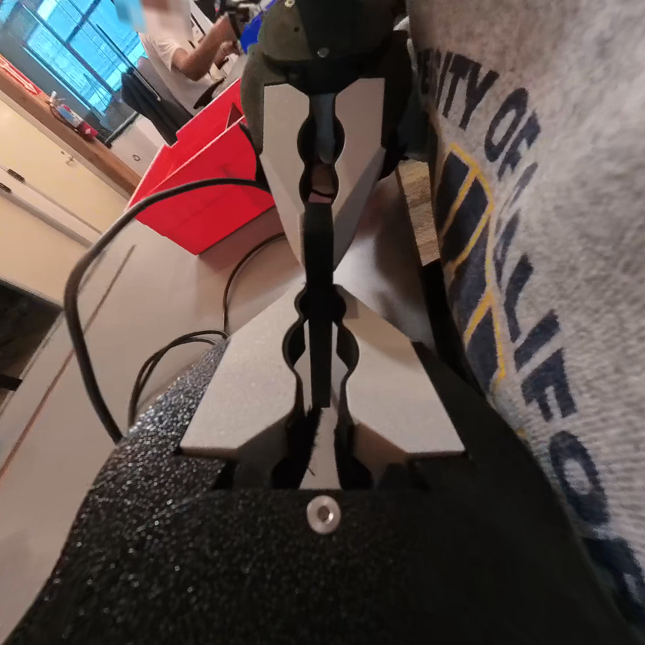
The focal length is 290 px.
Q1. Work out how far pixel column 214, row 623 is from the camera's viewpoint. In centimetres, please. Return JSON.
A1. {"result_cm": 4.0}

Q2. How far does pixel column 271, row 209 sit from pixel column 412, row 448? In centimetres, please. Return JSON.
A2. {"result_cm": 38.0}

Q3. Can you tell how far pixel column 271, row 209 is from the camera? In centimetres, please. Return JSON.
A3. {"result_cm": 38.5}

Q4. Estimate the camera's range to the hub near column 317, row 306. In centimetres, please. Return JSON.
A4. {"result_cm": 12.1}

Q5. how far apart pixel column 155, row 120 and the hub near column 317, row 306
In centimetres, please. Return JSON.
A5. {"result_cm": 222.6}

